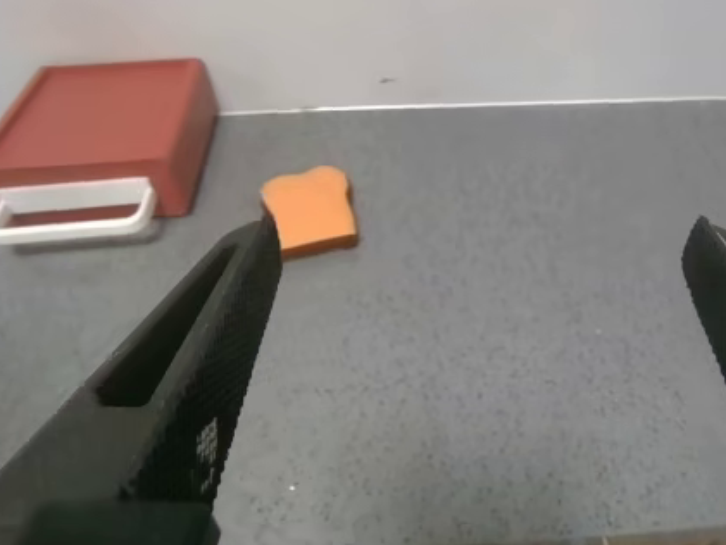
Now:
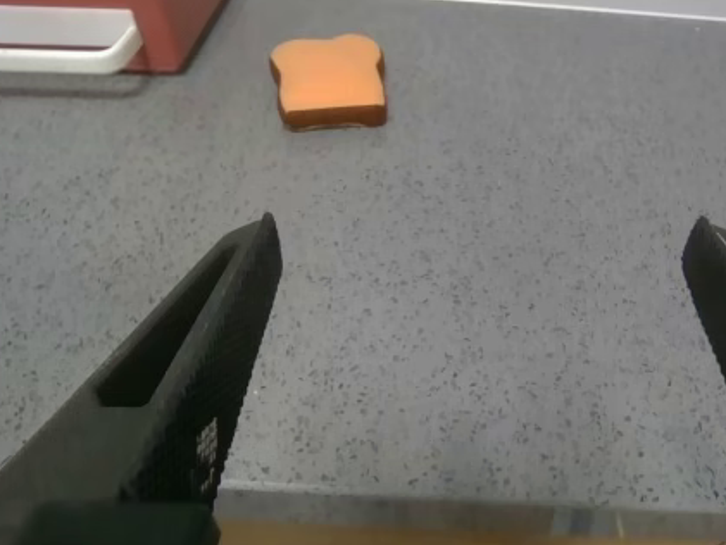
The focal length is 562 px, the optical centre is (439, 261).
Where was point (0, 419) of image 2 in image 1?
hidden
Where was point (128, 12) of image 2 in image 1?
[144, 179]
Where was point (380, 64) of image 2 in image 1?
[348, 192]
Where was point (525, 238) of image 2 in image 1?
[472, 339]
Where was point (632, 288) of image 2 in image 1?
[552, 372]
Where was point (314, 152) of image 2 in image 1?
[306, 279]
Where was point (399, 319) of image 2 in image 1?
[386, 419]
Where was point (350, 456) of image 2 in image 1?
[363, 528]
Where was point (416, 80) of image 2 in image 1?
[379, 197]
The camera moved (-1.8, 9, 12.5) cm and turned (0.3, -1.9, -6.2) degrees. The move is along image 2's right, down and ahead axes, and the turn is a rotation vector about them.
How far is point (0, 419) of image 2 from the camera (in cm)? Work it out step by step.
In image 1: hidden, so can't triangulate
Depth by eye: about 26.7 cm
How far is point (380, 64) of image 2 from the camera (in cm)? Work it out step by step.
In image 1: (348, 192)
Lens distortion: small
Corrected for the turn = (348, 192) rotated by (-0.3, 1.9, 6.2) degrees = (375, 187)
Disparity in y = 187 - 64 = 123 px
Pixels from centre = 187 - 261 = -74 px
Depth = (focal length * move down - pixels from centre * move ahead) / disparity = (562 * 9 - (-74) * 12.5) / 123 = (5058 - (-925)) / 123 = 5983 / 123 = 48.6 cm
